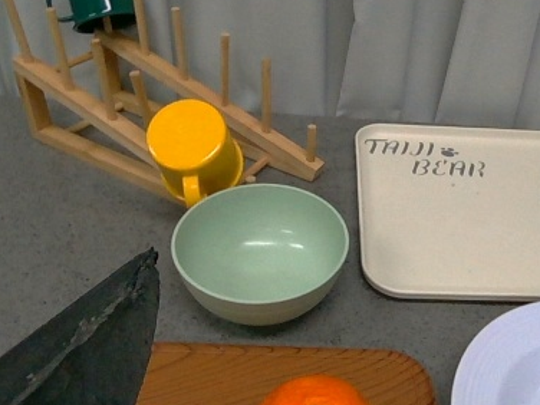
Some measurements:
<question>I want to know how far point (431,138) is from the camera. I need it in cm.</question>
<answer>68.7 centimeters.</answer>
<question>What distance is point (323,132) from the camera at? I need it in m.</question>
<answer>0.703 meters.</answer>
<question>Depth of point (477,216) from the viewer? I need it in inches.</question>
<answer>22.2 inches.</answer>
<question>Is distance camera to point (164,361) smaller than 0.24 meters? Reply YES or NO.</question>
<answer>NO.</answer>
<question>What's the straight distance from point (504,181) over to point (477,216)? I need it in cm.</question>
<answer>8.1 centimeters.</answer>
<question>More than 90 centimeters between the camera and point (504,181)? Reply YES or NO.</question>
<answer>NO.</answer>
